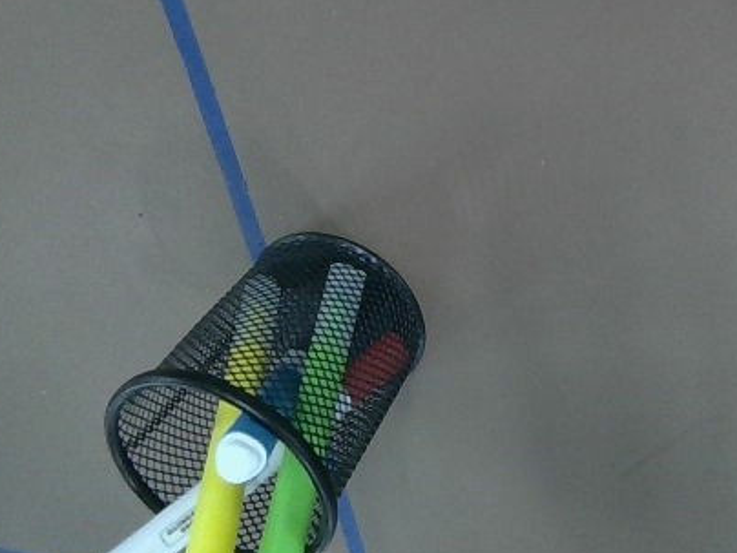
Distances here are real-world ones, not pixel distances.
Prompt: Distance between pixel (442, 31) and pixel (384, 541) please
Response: 280 mm

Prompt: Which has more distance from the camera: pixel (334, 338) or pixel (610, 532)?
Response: pixel (610, 532)

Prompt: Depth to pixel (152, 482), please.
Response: 333 mm

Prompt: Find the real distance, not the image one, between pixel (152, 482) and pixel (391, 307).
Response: 111 mm

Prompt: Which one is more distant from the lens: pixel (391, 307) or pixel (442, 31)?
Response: pixel (391, 307)

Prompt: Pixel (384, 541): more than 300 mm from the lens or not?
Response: yep

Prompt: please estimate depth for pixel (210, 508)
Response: 302 mm

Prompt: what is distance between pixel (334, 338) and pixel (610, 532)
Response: 163 mm

